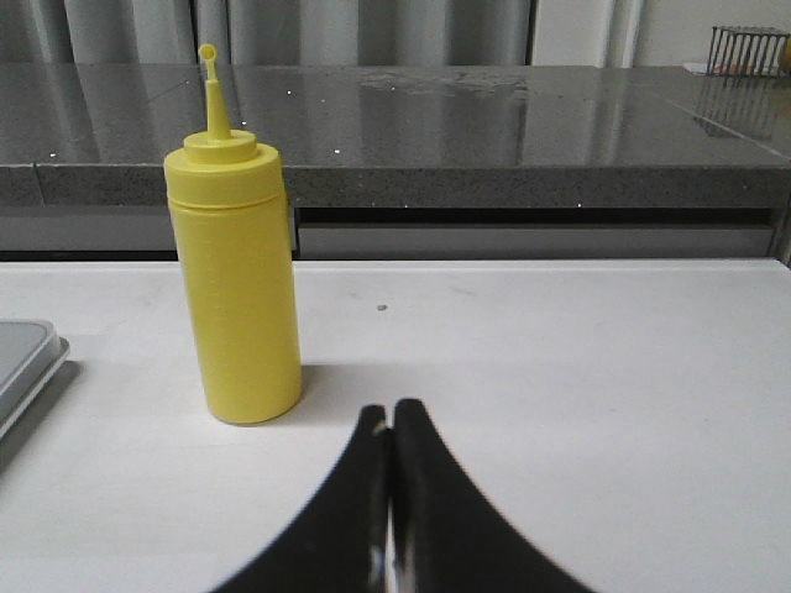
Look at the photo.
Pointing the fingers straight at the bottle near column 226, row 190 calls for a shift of 9 cm to the left and 1 cm up.
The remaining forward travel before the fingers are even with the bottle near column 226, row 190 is 21 cm.
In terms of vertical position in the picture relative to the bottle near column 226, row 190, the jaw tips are further down.
